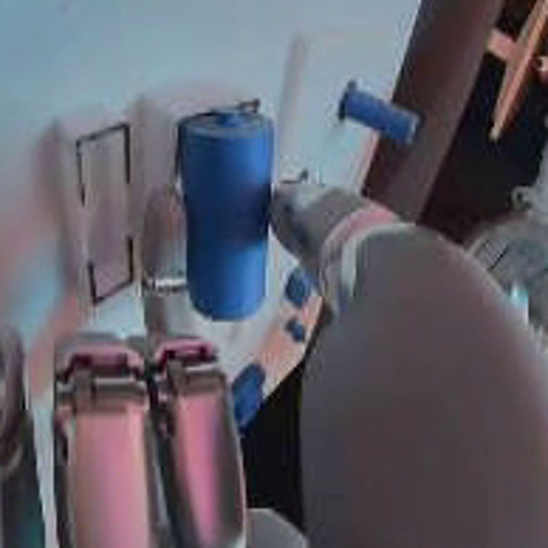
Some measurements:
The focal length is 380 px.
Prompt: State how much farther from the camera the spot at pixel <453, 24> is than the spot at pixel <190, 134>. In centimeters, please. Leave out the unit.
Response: 23.7

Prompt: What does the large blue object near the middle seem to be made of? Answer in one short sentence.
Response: It seems to be made of plastic.

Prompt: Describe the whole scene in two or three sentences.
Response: A pale board or panel with blue parts on it fills much of the view, including a large blue cylinder and a smaller blue peg. Pinkish, shiny gripper parts are at the lower left, and a big rounded grey object is on the right. The picture is blurry, with a dark area and some orange items at the upper right.

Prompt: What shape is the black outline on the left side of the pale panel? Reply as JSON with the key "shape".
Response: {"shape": "rectangle"}

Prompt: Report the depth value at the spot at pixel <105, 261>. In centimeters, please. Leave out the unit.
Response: 12.7

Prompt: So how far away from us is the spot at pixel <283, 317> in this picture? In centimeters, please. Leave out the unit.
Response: 33.1

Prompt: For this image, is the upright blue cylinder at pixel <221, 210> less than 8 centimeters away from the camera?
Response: no

